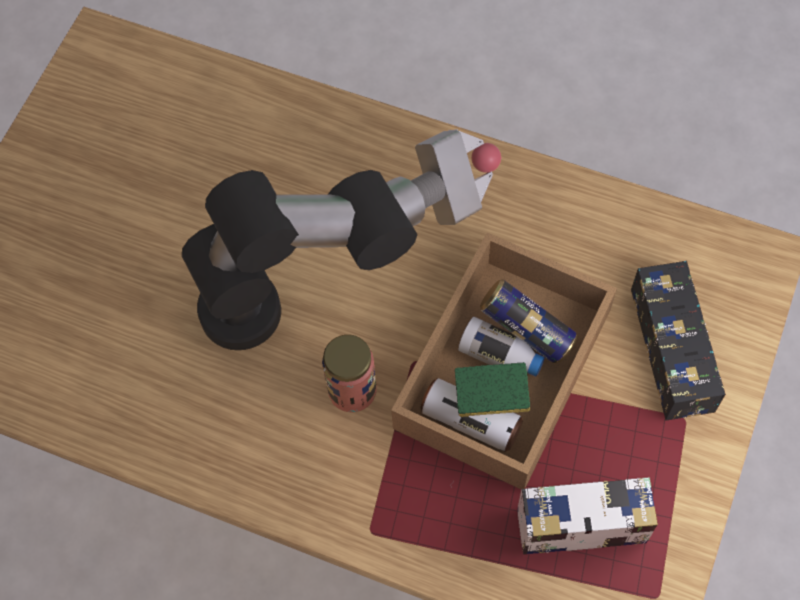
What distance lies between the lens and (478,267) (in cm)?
182.0

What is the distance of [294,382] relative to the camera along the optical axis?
1.816m

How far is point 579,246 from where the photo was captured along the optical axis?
1897mm

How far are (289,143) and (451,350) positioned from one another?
1.403ft

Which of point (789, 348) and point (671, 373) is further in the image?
point (789, 348)

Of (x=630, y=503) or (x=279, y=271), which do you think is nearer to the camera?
(x=630, y=503)

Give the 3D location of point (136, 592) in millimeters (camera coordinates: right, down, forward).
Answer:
(-496, 550, 2411)

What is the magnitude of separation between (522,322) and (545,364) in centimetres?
10.1

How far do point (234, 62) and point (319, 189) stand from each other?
0.903 ft

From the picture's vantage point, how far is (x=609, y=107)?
9.321ft

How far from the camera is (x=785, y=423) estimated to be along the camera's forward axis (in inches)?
99.28

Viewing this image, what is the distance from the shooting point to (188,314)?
1865mm

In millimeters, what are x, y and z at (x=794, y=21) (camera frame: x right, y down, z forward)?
(901, -636, 2927)

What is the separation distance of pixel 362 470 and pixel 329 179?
0.465m

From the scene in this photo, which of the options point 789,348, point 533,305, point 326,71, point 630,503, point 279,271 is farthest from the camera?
point 326,71

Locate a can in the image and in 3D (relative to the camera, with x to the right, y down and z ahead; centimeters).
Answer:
[474,426], at (10.1, 17.1, 173.1)

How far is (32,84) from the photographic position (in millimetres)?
2903

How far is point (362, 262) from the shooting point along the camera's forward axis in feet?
5.490
